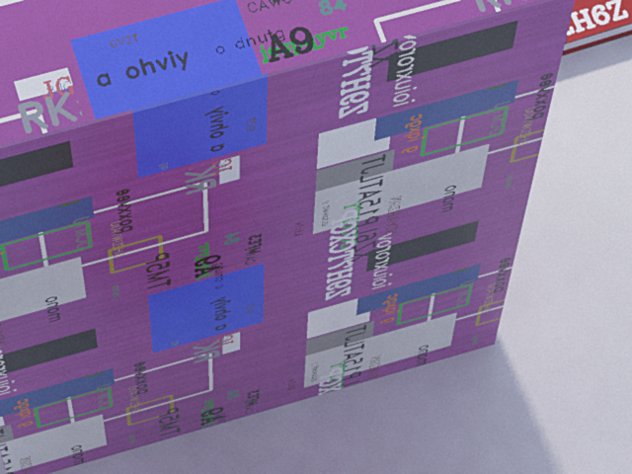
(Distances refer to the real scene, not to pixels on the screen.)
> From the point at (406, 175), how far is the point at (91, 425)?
Around 19.4 centimeters, point to point.
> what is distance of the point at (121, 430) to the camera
101.7 centimeters or so.
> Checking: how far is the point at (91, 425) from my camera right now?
Approximately 100.2 centimeters.
